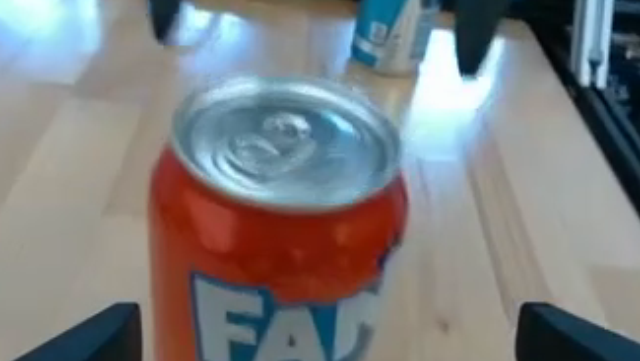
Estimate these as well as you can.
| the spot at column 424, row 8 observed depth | 43.3 centimeters |
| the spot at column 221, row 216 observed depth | 12.9 centimeters |
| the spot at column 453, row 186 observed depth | 35.8 centimeters |
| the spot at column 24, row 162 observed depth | 31.7 centimeters |
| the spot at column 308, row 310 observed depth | 13.9 centimeters |
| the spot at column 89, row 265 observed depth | 26.9 centimeters |
